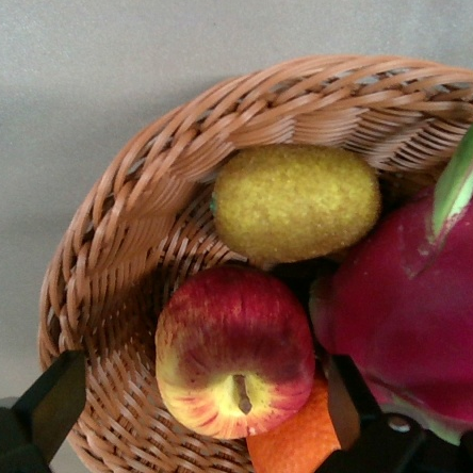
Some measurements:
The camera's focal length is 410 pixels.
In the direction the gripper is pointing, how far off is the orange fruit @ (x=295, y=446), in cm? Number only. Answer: 1.1
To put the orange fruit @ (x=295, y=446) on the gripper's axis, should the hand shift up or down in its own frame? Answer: down
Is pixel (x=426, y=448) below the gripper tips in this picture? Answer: Yes.
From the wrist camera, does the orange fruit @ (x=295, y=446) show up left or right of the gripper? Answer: right
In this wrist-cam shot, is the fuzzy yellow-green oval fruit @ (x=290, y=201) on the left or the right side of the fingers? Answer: right
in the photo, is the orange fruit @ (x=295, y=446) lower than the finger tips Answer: Yes.
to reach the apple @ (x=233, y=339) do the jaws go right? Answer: Yes.
